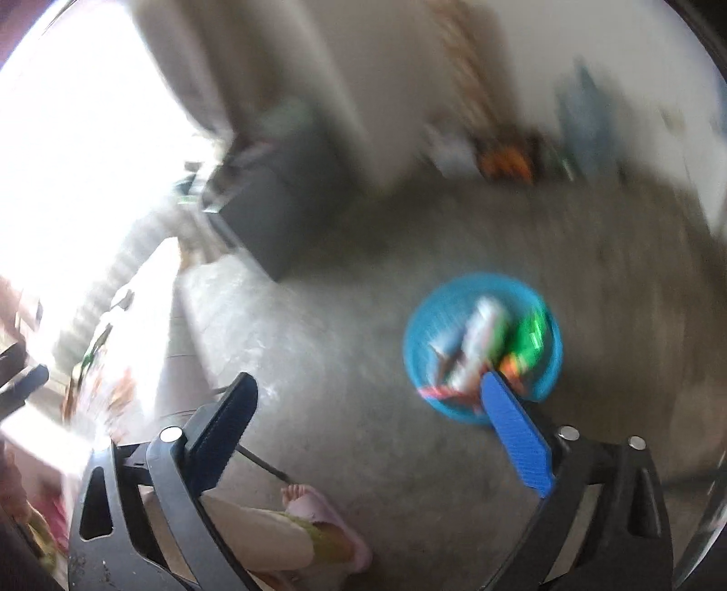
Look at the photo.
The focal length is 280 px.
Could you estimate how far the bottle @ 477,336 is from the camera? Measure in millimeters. 464 mm
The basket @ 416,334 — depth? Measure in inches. 19.9 in
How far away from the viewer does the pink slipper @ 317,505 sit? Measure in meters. 0.502 m
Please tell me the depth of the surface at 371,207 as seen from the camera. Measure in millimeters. 1201 mm
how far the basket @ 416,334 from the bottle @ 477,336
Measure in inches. 4.4 in
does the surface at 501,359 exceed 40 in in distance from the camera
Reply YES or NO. NO
